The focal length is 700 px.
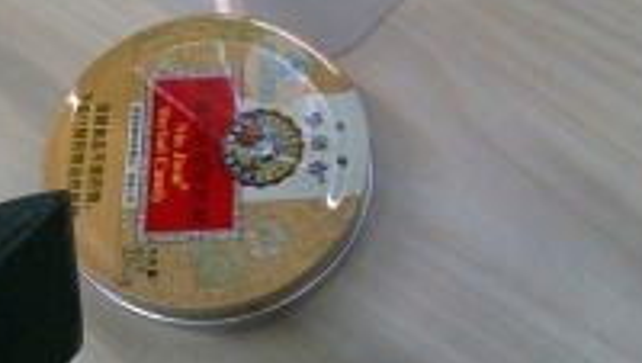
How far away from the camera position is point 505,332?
0.514 ft

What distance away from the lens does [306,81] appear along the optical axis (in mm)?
156

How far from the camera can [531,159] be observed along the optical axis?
6.85 inches

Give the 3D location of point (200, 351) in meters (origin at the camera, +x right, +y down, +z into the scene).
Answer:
(-0.026, 0.038, 0.156)

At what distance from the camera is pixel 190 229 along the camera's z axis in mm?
143

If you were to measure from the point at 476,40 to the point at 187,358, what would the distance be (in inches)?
4.36

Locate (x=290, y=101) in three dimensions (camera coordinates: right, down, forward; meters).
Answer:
(-0.007, -0.018, 0.154)

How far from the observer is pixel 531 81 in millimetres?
183

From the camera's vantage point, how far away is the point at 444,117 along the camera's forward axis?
0.179 metres

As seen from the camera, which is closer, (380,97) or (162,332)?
(162,332)

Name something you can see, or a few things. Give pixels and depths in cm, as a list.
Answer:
- red label (210, 168): 14.8 cm

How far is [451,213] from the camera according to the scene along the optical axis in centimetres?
16.8

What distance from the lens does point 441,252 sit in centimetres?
16.4

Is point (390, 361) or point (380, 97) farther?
point (380, 97)

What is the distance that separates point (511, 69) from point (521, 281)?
0.058m

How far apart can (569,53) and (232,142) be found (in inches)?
3.84

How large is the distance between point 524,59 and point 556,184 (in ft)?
0.121
